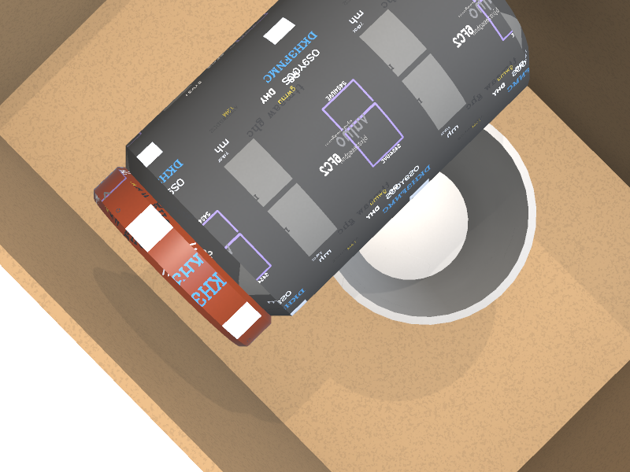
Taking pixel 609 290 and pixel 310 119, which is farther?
pixel 609 290

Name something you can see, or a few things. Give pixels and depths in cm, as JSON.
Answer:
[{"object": "jar", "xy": [308, 145], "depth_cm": 32.2}]

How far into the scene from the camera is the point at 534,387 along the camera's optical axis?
48.4cm

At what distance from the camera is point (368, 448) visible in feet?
1.591

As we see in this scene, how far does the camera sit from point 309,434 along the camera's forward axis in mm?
485

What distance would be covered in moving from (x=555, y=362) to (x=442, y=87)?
200mm

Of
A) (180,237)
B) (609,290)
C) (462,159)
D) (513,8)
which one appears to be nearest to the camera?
(180,237)

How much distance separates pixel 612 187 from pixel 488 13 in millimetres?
184

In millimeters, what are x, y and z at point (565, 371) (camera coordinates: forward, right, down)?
(484, 116, 63)

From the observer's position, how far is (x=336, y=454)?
1.591 ft

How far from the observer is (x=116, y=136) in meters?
0.490

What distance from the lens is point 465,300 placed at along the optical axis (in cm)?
41.4

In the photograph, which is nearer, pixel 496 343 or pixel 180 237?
pixel 180 237

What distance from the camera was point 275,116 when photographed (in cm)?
32.3

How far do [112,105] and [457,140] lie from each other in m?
0.204

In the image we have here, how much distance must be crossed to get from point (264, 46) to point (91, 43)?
0.183 meters

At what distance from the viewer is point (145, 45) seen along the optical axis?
0.491 meters

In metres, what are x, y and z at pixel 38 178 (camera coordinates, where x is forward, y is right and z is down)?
(0.481, -0.127, -0.027)
